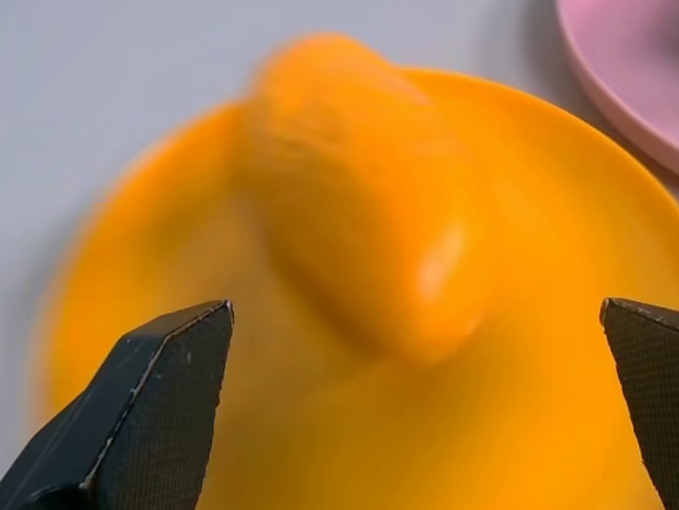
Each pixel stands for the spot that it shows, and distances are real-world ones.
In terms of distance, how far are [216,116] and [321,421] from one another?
0.114 metres

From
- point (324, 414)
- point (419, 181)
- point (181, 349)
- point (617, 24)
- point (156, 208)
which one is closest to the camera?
point (181, 349)

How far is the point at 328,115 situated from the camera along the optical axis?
0.141m

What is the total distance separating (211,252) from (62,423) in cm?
12.2

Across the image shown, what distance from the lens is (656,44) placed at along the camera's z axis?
230mm

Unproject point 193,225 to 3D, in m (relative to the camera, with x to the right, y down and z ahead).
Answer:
(-0.050, -0.010, 0.189)

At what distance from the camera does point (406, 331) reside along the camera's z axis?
13.8 cm

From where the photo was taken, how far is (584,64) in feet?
0.670

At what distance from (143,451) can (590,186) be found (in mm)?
171

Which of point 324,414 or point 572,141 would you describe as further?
point 572,141

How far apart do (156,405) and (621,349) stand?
0.256ft

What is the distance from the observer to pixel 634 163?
18.0 cm

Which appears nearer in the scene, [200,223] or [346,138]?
[346,138]

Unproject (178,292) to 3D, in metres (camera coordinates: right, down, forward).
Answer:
(-0.051, 0.012, 0.177)

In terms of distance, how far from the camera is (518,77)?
0.745ft

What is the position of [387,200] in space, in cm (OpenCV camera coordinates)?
(1.1, -1.3, 12.8)

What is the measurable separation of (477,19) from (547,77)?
0.157ft

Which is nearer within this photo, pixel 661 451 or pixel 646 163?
pixel 661 451

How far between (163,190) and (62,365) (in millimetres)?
67

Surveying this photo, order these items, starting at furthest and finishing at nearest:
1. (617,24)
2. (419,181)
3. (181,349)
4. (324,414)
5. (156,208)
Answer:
(617,24)
(156,208)
(324,414)
(419,181)
(181,349)

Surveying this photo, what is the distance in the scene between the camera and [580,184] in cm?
18.8

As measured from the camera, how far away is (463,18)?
0.250 meters

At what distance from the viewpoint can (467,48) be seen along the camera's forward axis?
0.785ft
